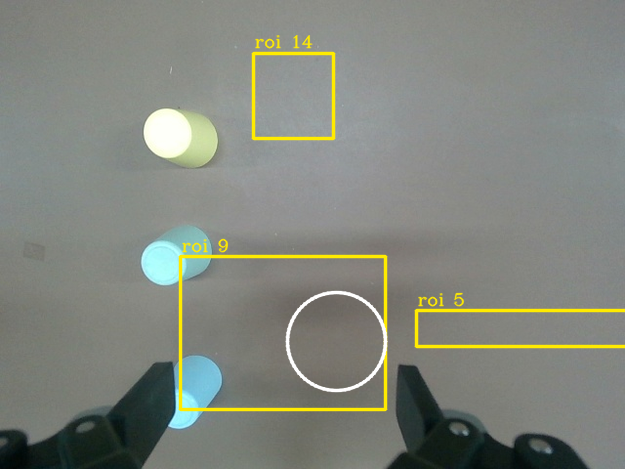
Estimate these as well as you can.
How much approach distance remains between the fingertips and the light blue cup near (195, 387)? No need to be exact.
0.33 metres.

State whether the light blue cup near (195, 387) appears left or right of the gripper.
Left.

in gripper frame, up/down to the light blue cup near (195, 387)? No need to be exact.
Down 0.18 metres.

